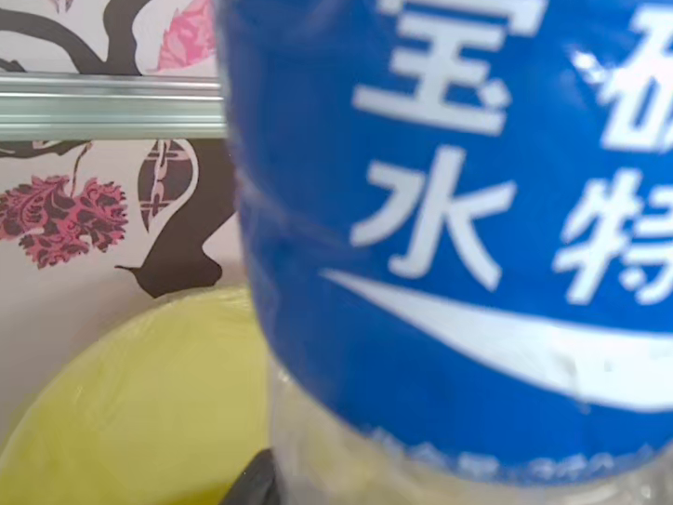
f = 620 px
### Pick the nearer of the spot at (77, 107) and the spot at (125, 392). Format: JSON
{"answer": "spot at (77, 107)"}

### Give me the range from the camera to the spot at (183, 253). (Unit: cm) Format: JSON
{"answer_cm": 56.3}

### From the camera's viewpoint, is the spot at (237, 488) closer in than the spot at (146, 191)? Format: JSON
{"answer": true}

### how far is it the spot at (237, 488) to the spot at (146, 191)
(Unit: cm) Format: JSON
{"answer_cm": 44.6}

